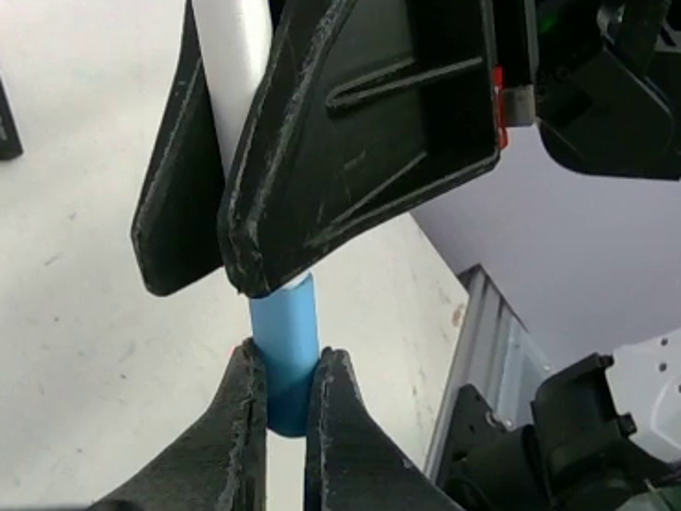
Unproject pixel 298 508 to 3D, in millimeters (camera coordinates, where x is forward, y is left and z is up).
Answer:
(405, 24, -142)

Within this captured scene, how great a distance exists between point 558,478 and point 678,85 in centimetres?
30.1

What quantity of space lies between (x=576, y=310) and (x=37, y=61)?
23.43 inches

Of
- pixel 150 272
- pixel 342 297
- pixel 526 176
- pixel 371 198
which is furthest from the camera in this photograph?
pixel 526 176

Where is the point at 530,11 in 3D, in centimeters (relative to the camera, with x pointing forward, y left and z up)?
(16.4, -4.4, 5.6)

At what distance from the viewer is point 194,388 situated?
15.21 inches

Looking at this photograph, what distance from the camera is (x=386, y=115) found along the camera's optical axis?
0.145 meters

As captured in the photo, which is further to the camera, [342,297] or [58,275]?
[342,297]

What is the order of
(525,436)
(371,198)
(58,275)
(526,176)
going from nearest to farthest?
1. (371,198)
2. (58,275)
3. (525,436)
4. (526,176)

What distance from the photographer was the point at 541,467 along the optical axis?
491 mm

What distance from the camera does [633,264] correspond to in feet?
2.430

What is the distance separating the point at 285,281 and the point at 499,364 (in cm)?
62.2

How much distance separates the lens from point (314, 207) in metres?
0.127

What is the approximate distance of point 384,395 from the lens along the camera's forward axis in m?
0.531

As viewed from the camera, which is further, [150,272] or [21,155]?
[21,155]

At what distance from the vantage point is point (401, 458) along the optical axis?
0.299 ft

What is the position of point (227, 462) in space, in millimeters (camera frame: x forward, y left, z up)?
(90, 14, -26)

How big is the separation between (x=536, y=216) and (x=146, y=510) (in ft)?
2.338

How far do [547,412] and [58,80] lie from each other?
0.374 meters

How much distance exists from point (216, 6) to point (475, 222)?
67.6 cm

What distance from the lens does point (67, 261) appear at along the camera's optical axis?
0.359 metres

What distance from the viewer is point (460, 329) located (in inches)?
27.24

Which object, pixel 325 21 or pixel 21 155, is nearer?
pixel 325 21
